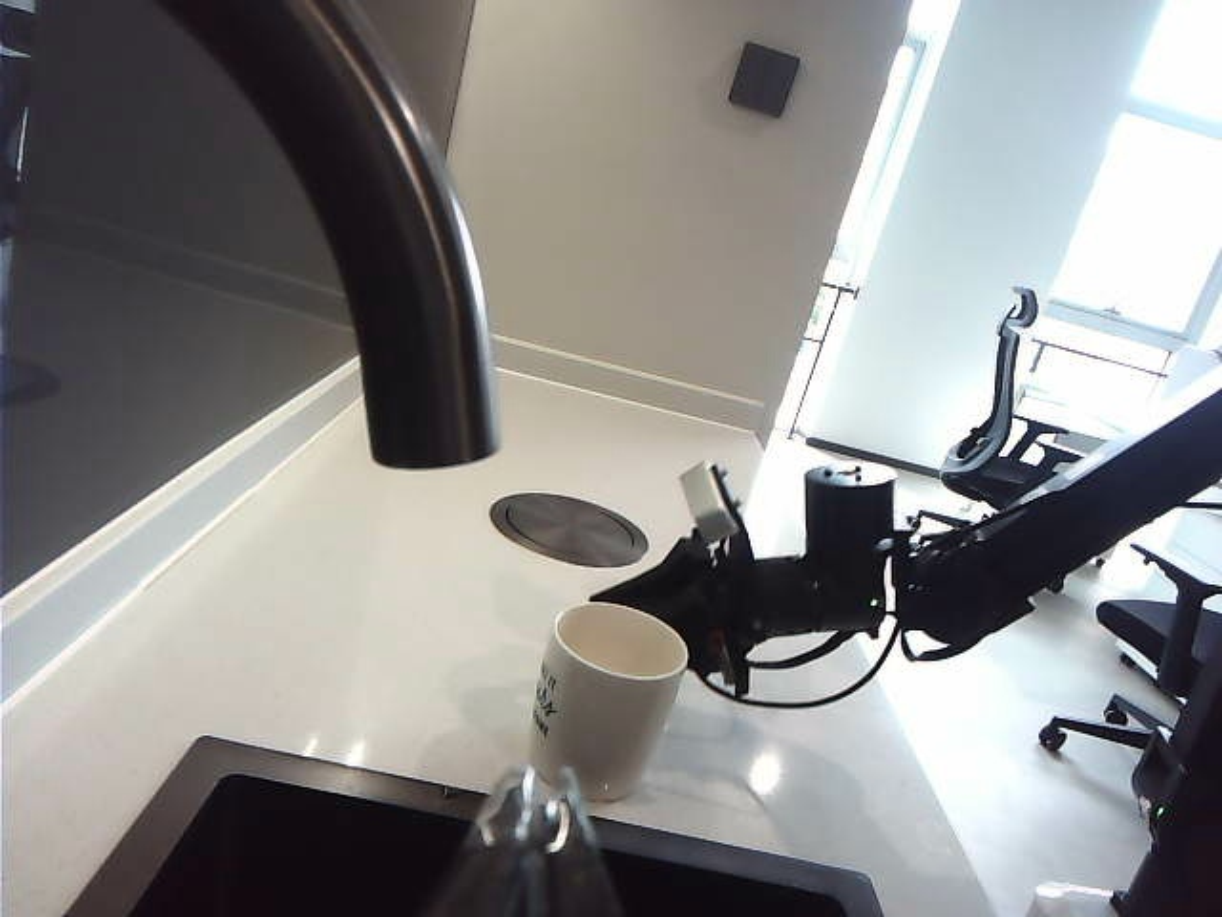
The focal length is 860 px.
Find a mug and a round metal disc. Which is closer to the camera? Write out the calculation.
Mug: at (606, 700), depth ≈ 50.5 cm
Round metal disc: at (568, 528), depth ≈ 89.2 cm
Comparison: 50.5 < 89.2
Closer to the camera: mug
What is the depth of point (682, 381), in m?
1.43
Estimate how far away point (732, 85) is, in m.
1.29
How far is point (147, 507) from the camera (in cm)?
61.8
